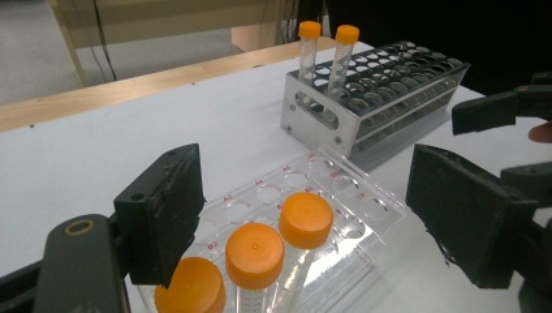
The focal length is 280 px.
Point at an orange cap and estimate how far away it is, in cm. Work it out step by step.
Position in the image: (255, 244)
Opposite edges: (254, 223), (254, 290)
Size in the image = 290 − 223 = 67 px
True size ≈ 2.2 cm
Distance = focal length × true size / size in the image = 280 × 2.2 / 67 = 9.2 cm
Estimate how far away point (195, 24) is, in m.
1.52
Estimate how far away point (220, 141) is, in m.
0.33
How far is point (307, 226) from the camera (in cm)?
10.6
